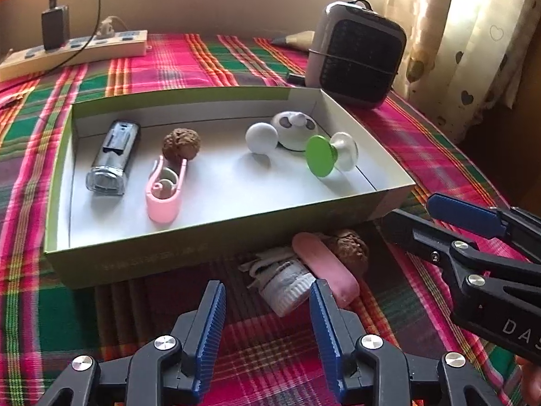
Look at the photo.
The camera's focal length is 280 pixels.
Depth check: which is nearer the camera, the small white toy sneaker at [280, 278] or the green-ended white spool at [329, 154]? small white toy sneaker
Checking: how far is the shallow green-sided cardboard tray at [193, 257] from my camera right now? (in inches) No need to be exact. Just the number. 6
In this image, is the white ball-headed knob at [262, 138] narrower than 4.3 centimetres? yes
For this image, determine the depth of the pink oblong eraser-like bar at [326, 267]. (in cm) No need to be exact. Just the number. 15
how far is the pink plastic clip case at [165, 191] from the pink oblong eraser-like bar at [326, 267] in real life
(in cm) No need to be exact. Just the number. 11
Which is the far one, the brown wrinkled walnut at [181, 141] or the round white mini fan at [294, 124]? round white mini fan
